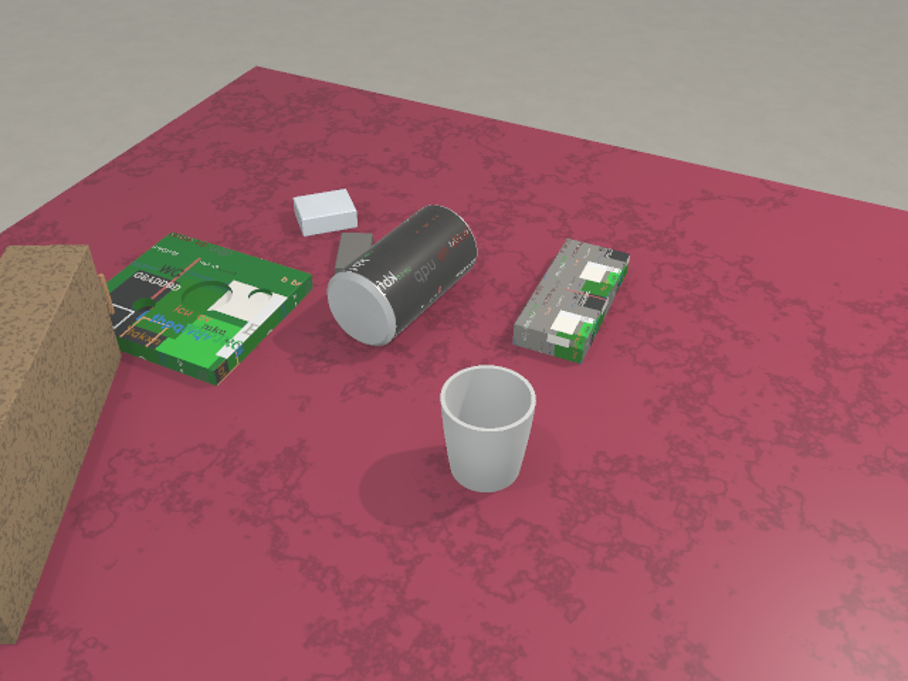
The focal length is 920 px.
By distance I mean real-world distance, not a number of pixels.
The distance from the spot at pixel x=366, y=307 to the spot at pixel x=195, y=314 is 0.143 m.
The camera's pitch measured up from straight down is 50 degrees.
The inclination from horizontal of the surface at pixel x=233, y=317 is 0 degrees.
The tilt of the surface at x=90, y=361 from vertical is 0 degrees.
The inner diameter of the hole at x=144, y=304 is 0.018 m.
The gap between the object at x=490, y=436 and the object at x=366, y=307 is 0.099 m.
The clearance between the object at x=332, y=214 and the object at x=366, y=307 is 0.074 m.
